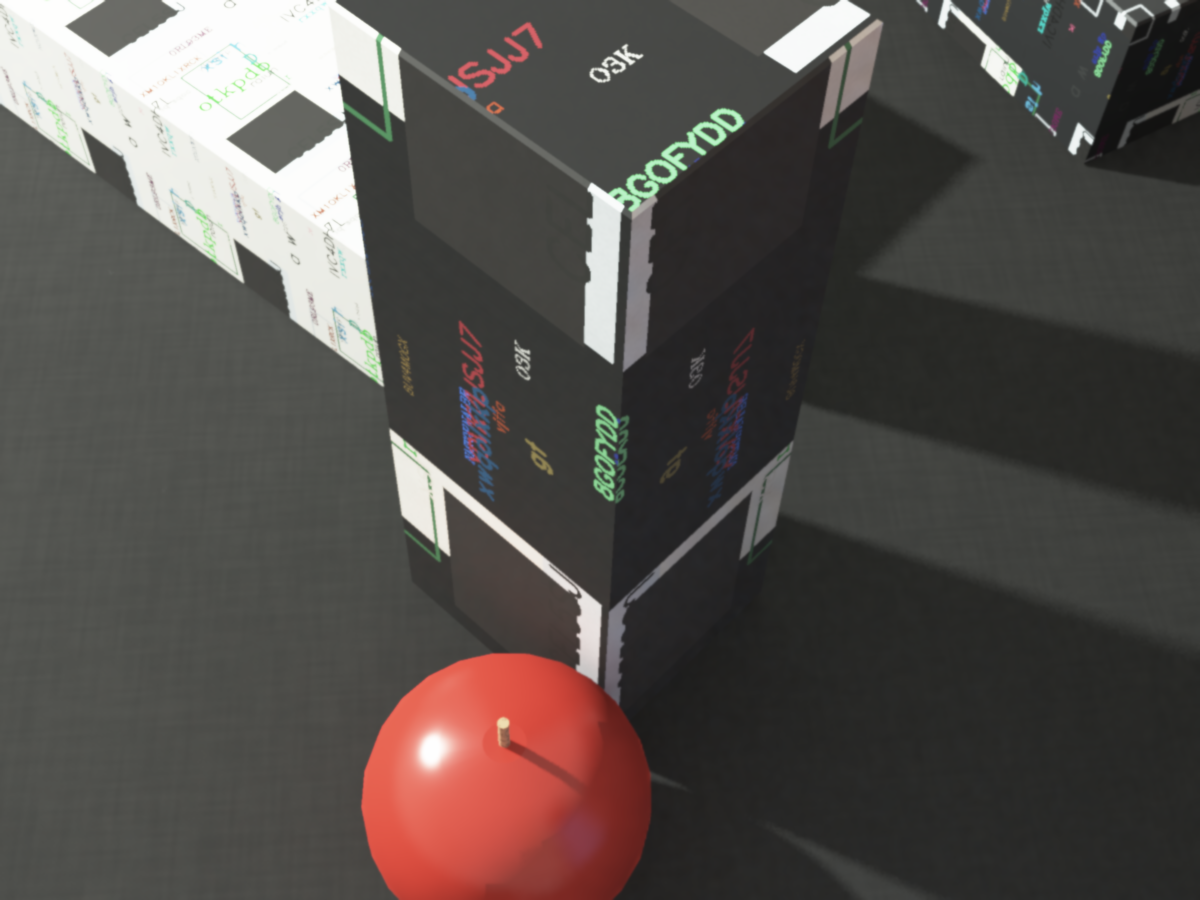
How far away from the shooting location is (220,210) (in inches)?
19.12

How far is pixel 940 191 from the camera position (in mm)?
541

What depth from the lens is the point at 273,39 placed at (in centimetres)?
48.8

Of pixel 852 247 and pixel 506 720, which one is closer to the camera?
pixel 506 720

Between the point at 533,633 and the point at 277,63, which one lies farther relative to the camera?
the point at 277,63

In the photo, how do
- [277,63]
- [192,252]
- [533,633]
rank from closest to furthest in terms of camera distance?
[533,633] < [277,63] < [192,252]

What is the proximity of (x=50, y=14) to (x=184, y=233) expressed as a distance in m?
0.08

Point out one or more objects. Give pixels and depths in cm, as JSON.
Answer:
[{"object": "box", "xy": [597, 299], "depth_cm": 27.9}]

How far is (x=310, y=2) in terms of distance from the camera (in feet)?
1.63

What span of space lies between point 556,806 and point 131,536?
171 mm

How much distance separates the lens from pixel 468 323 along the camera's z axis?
32.2 centimetres

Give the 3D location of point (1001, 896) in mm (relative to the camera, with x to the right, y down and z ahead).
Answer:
(101, 112, 404)

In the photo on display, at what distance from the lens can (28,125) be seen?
21.60 inches

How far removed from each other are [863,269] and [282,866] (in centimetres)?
25.9

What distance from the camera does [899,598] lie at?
1.483 ft

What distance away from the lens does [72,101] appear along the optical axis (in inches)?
20.03

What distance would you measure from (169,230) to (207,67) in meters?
0.07

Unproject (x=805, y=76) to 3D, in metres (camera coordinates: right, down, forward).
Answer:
(0.035, -0.064, 0.275)
